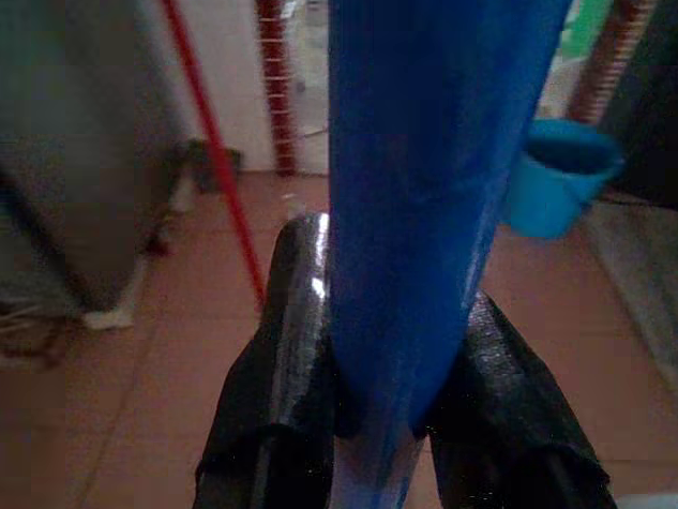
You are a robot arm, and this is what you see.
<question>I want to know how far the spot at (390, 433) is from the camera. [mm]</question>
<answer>I'd estimate 69mm.</answer>
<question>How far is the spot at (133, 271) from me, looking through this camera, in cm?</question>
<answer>Estimated at 101.1cm.</answer>
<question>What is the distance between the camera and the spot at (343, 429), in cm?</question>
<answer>The camera is 7.2cm from the spot at (343, 429).</answer>
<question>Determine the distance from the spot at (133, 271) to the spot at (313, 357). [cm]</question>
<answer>~106.1cm</answer>
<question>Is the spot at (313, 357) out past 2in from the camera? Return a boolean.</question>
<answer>True</answer>
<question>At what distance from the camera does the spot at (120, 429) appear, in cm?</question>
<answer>Its depth is about 84.9cm.</answer>
